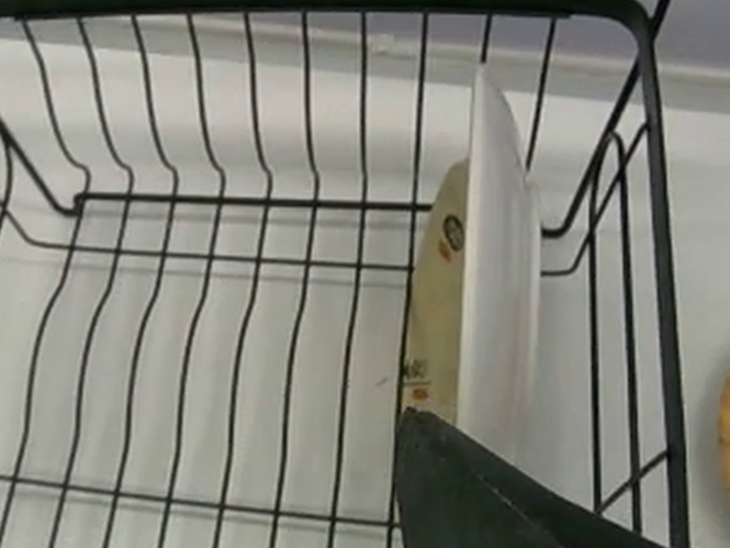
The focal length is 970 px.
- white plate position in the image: x=500, y=283
